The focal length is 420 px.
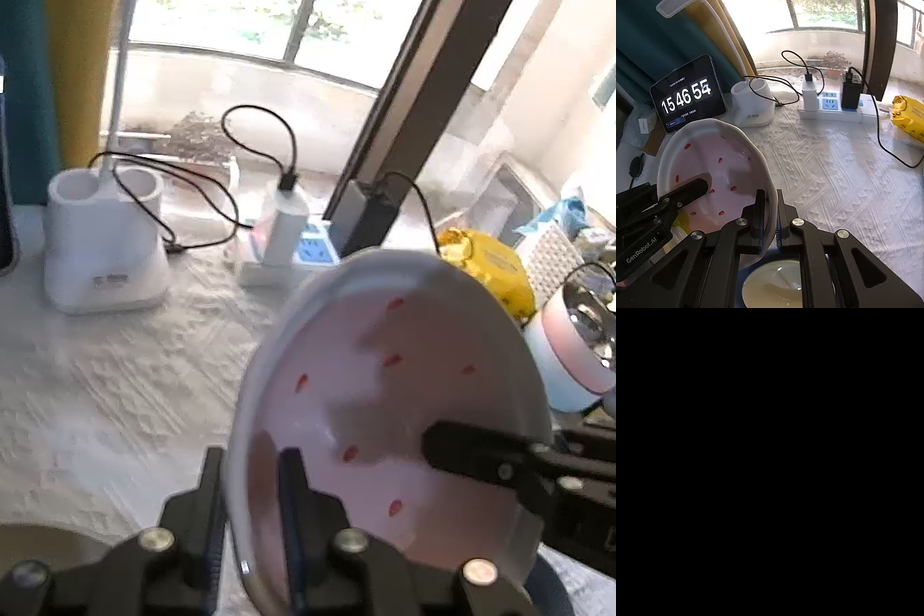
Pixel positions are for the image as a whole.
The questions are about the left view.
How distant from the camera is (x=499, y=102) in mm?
1881

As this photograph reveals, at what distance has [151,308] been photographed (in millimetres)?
307

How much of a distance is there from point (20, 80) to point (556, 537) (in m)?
0.373

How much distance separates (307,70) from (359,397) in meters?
1.969

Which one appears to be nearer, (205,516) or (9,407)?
(205,516)

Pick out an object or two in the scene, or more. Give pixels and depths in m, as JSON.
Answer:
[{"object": "pink bowl", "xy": [391, 407], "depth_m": 0.153}]

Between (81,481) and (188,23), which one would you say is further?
(188,23)

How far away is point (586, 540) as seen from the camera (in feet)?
0.229

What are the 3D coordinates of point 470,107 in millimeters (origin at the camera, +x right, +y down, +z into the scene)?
(869, -1058, 1887)

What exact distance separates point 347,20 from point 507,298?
70.03 inches

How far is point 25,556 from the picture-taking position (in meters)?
0.143

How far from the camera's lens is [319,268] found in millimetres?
374

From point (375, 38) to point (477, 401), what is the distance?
2.097 meters

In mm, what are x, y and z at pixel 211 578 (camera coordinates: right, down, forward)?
(-17, 52, 66)

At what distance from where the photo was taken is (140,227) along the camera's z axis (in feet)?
0.973

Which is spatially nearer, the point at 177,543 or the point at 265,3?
the point at 177,543

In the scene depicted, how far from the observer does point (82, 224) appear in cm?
27.0

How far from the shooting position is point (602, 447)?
125 millimetres
